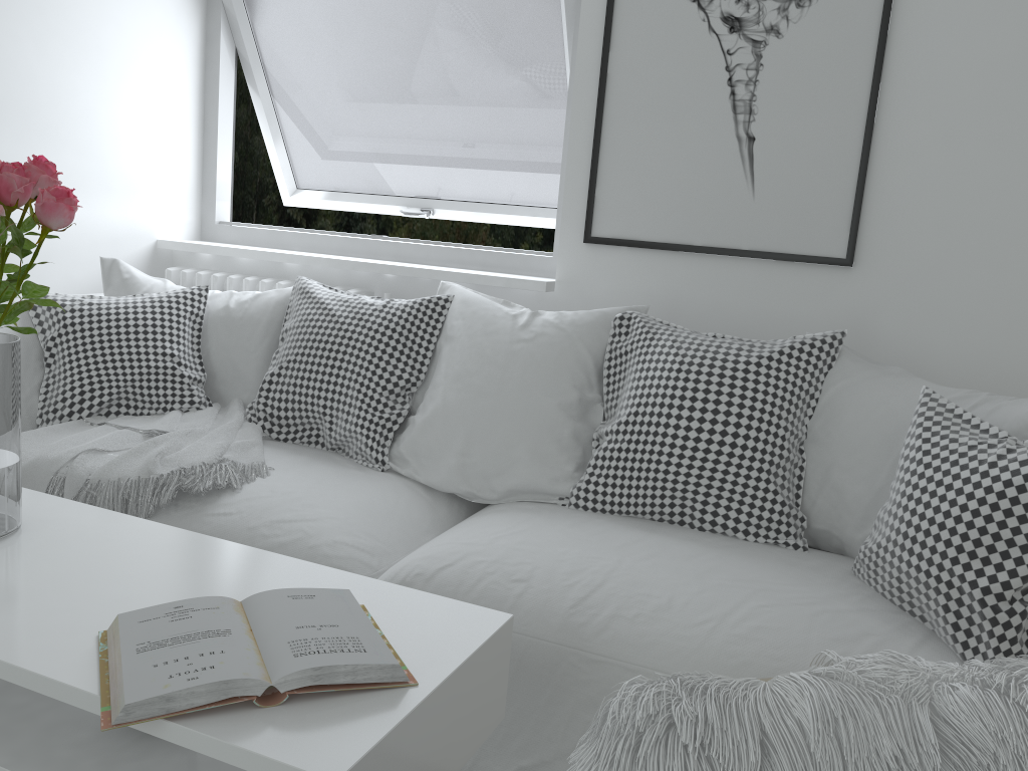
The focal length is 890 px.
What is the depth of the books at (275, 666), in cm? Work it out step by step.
Endpoints: (99, 715), (412, 672)
Physical span ≈ 38.3 cm
Span in pixels = √((412 - 99)² + (715 - 672)²) = 316 px
Depth = focal length × physical span / span in pixels = 890 × 38.3 / 316 = 107.9 cm
